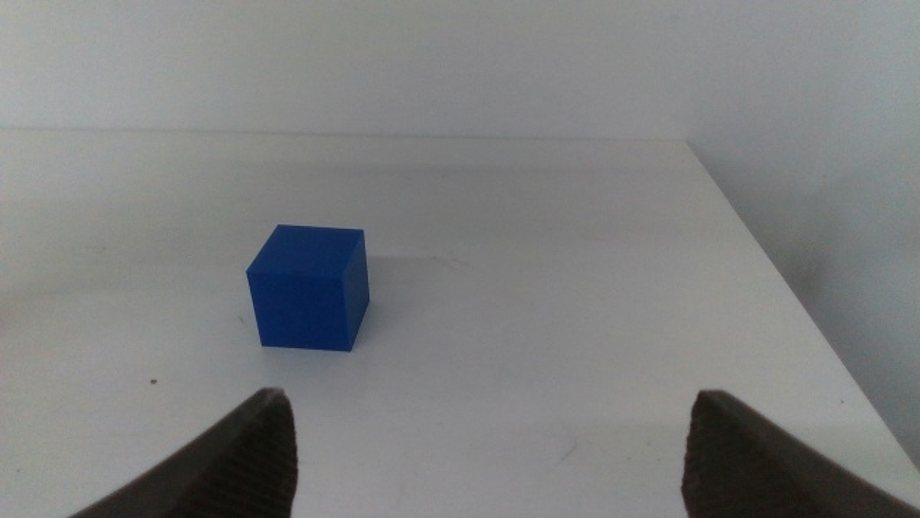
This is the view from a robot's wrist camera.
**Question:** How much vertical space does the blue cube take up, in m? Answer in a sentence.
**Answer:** Its top is 0.052 m up.

